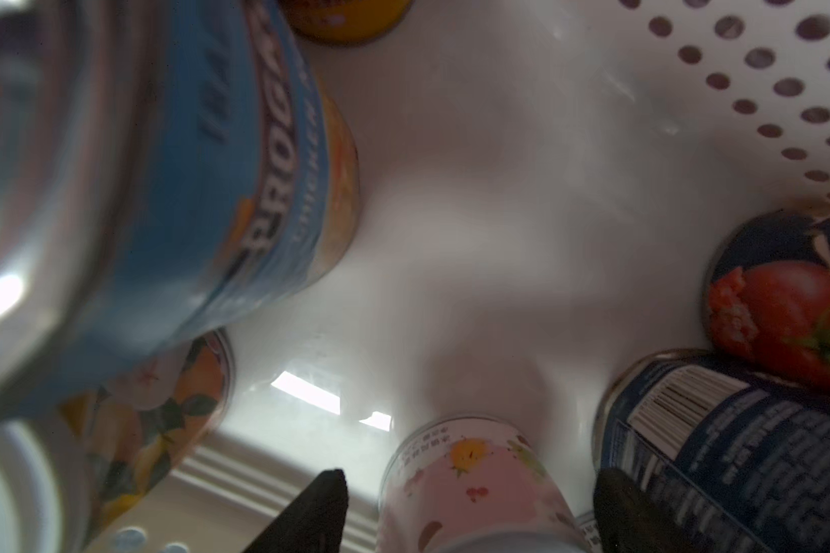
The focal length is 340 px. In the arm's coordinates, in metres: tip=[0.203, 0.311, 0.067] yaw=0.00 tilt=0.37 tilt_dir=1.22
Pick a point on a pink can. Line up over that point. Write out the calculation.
Pink can: at (467, 487)
Going straight down, the gripper lands at: (450, 405)
Error right in the image ≈ 0.002 m
Error up in the image ≈ -0.008 m
Image right, in the arm's axes = (cos(yaw), sin(yaw)) = (cos(0.00), sin(0.00)) = (1.000, 0.000)
Image up, in the arm's axes = (-sin(yaw), cos(yaw)) = (0.000, 1.000)
Move = error right * image right + error up * image up = 0.002 * (1.000, 0.000) + (-0.008) * (0.000, 1.000) = (0.002, -0.008) m
Goal = tip + move = (0.203, 0.311) + (0.002, -0.008) = (0.205, 0.303) m
Distance to move = sqrt(0.002^2 + (-0.008)^2) = 0.008 m
Lined up already (within 0.02 m)? 0.008 < 0.02, so yes
